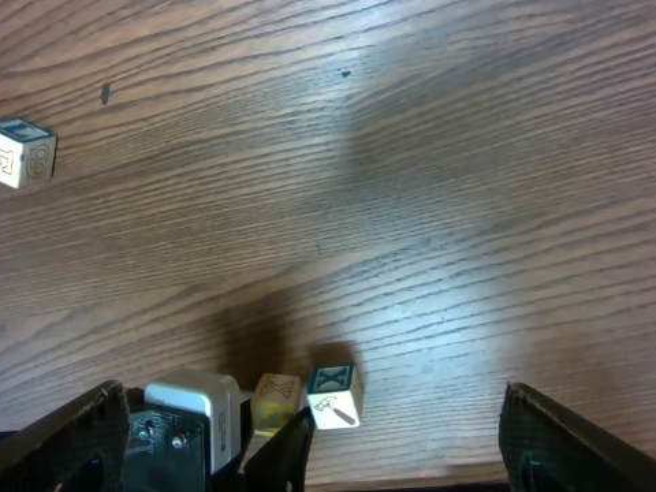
which nearer pixel 559,197 vs pixel 312,336	pixel 559,197
pixel 343,60 → pixel 324,85 length	1.6cm
pixel 30,268 camera depth	31.9cm
pixel 343,60 z distance from camera	23.1cm
further back: pixel 305,428 or pixel 324,85	pixel 305,428
